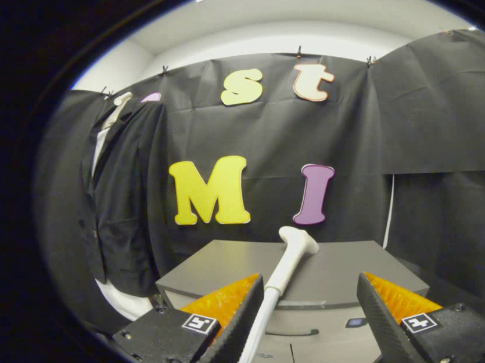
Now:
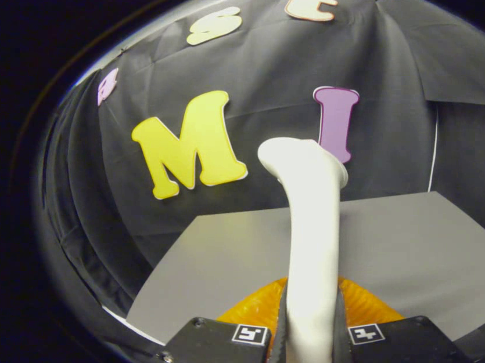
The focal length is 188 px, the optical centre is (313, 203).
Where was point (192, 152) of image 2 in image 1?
[214, 197]
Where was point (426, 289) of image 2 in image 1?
[338, 280]
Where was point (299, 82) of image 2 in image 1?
[294, 158]
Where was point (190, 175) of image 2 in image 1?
[208, 213]
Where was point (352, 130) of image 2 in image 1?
[327, 197]
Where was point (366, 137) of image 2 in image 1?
[336, 203]
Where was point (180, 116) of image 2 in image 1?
[210, 168]
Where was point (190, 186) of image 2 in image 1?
[206, 221]
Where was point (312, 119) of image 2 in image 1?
[299, 189]
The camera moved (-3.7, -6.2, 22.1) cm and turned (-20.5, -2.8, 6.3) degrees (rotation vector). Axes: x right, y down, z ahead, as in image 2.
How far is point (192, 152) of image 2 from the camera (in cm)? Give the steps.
Match in image 1: (214, 197)
Lens distortion: too large to triangulate
Depth by eye ≈ 43.1 cm
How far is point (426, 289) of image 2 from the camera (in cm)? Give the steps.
Match in image 1: (338, 280)
Lens distortion: too large to triangulate
Depth by eye ≈ 14.3 cm
